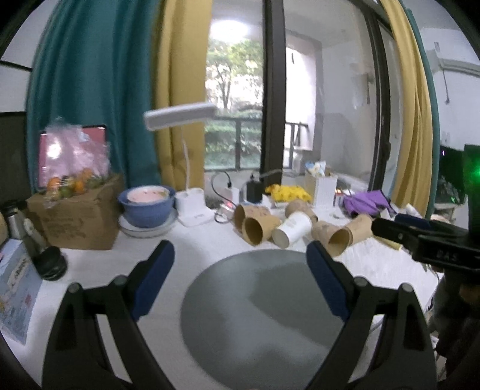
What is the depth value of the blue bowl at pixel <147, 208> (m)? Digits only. 0.395
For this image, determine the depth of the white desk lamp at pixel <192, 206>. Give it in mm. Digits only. 523
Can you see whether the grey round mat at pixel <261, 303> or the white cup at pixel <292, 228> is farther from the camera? white cup
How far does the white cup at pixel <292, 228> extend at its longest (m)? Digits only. 0.103
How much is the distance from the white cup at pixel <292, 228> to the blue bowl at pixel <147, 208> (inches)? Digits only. 13.4
